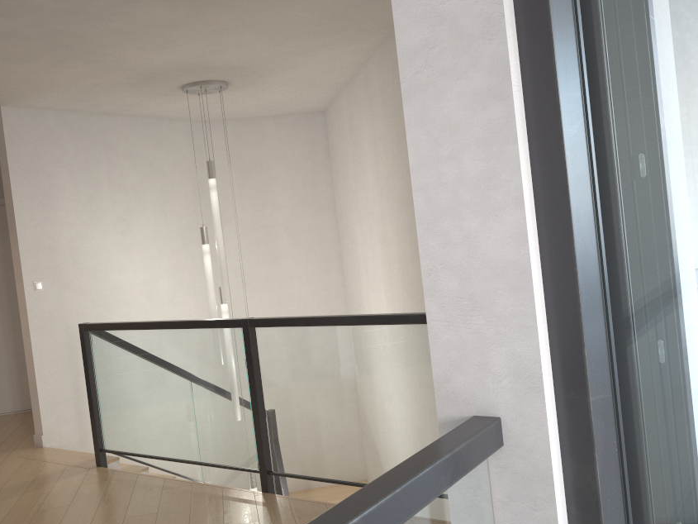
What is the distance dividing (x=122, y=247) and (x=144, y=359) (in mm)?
2071

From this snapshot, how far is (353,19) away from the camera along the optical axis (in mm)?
4438

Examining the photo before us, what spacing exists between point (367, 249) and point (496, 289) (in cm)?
522

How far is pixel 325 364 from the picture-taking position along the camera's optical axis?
3.88 m

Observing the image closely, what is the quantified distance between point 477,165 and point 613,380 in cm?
45

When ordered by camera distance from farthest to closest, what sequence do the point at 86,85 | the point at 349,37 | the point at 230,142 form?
1. the point at 230,142
2. the point at 86,85
3. the point at 349,37

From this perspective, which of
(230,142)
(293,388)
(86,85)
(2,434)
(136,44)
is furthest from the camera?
(230,142)

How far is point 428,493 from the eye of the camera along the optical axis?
1.02 meters

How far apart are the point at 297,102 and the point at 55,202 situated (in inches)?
95.6

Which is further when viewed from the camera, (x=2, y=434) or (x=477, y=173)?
(x=2, y=434)

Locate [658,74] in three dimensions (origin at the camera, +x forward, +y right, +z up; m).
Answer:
(1.21, 0.50, 0.31)

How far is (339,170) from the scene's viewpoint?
7248mm

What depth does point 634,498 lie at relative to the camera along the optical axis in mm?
1298

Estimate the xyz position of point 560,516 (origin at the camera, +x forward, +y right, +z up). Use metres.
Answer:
(1.21, 0.35, -0.42)

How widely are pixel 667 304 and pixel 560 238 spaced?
0.72 ft

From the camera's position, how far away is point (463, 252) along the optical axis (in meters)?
1.25

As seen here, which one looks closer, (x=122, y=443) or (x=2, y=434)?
(x=122, y=443)

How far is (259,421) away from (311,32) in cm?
242

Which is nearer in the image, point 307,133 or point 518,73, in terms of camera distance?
point 518,73

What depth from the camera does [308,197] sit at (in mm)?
7697

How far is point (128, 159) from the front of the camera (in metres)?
6.62

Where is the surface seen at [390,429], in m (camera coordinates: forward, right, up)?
(3.69, 0.21, -0.84)

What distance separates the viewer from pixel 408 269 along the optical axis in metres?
5.16
